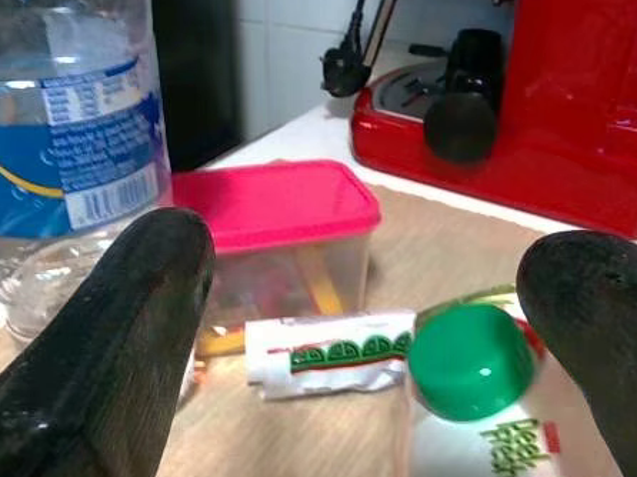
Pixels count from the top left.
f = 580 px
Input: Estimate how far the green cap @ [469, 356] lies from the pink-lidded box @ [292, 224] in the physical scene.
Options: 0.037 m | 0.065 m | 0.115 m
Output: 0.115 m
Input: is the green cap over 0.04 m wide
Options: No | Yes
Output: No
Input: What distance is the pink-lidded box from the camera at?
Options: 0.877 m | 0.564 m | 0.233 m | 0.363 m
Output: 0.233 m
